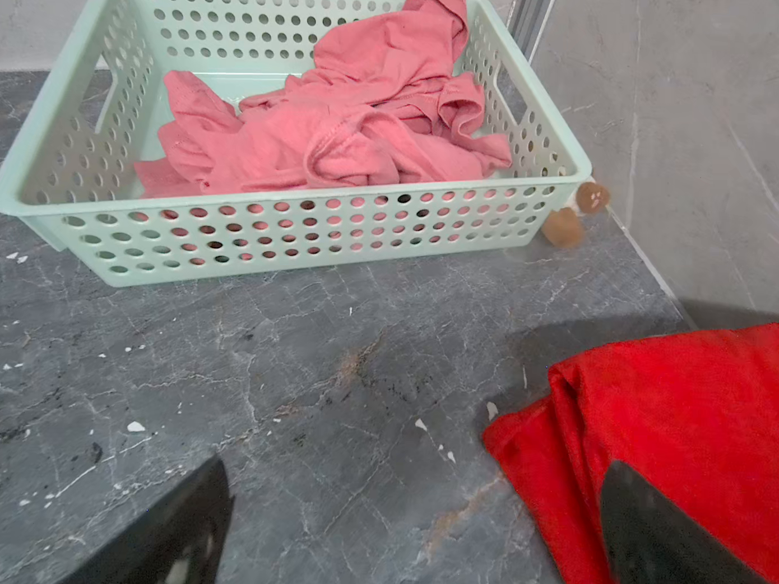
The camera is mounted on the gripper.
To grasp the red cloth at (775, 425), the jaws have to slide right.
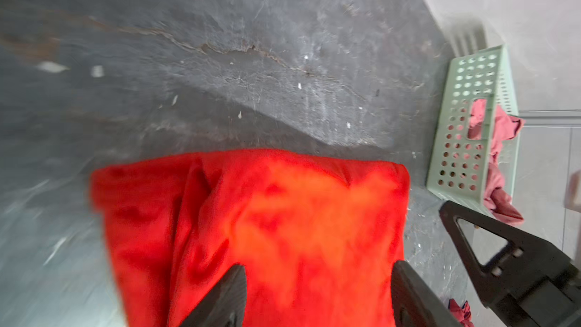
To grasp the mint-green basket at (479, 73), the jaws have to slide right.
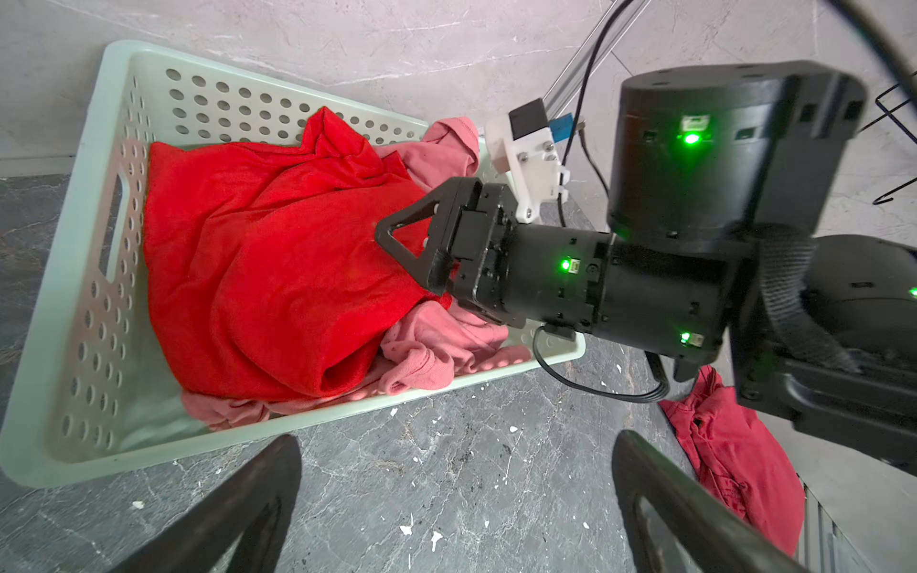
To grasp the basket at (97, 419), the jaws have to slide left.
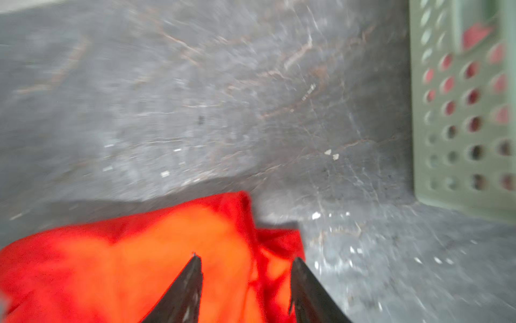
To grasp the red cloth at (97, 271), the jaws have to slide left.
